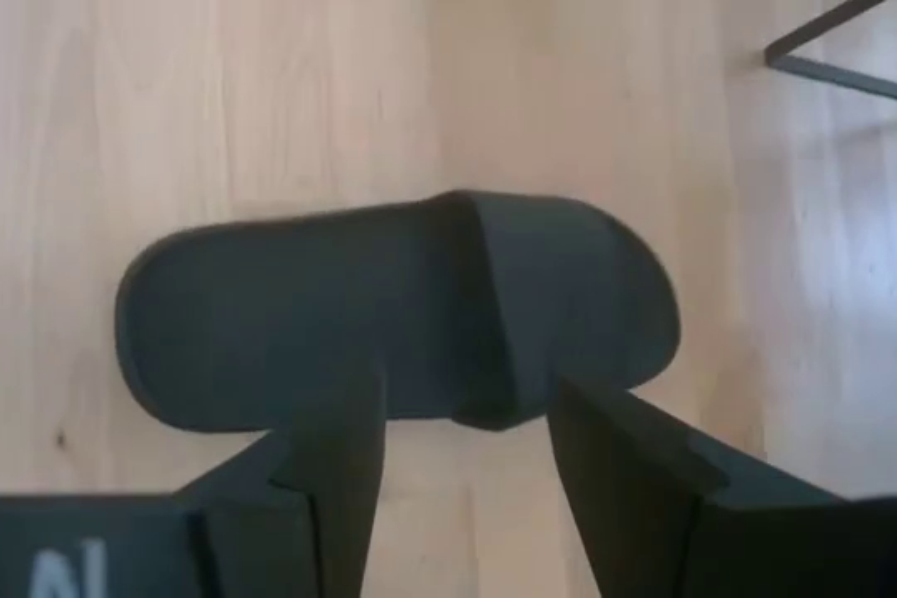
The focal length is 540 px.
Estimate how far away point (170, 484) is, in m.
0.202
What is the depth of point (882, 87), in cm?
36.7
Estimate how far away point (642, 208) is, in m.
0.290
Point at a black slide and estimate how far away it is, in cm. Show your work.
Location: (460, 284)
Endpoints: (396, 205), (397, 418)
Apparent span = sqrt((397 - 396)**2 + (418 - 205)**2) = 213 px
True span ~ 8.1 cm
Depth = focal length * true span / apparent span = 540 * 8.1 / 213 = 20.5 cm
